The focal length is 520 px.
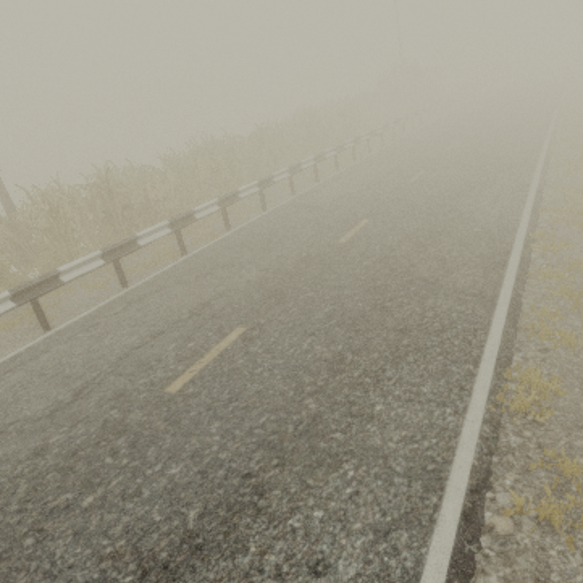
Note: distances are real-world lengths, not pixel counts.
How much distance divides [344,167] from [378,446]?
17.9 meters

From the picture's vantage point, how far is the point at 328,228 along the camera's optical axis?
40.8 feet

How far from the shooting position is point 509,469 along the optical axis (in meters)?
4.44

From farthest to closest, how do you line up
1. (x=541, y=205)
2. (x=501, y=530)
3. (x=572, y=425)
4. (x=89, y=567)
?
(x=541, y=205)
(x=572, y=425)
(x=89, y=567)
(x=501, y=530)

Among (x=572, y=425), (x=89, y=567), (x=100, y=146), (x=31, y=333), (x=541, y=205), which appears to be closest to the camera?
(x=89, y=567)

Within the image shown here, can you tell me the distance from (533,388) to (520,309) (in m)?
2.23

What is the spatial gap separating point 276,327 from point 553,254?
18.1ft

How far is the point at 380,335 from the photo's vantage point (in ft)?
22.9

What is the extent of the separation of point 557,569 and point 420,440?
1713 millimetres

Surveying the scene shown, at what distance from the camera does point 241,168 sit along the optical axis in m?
18.6

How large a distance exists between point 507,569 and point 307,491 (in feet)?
5.86

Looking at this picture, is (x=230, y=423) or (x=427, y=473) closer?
(x=427, y=473)

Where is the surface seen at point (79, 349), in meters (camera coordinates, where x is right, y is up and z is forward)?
(-3.14, -0.94, 8.32)

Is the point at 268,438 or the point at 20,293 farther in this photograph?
the point at 20,293

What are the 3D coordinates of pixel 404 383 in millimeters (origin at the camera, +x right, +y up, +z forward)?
(1324, -1075, 5788)

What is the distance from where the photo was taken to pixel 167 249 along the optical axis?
13.7 m

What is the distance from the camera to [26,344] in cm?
909

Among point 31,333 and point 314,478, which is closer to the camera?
point 314,478

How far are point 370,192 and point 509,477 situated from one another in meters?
12.0

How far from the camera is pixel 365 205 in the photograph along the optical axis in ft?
45.8

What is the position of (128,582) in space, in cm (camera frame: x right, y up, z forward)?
(-122, -221, 386)

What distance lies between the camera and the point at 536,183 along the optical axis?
46.0ft
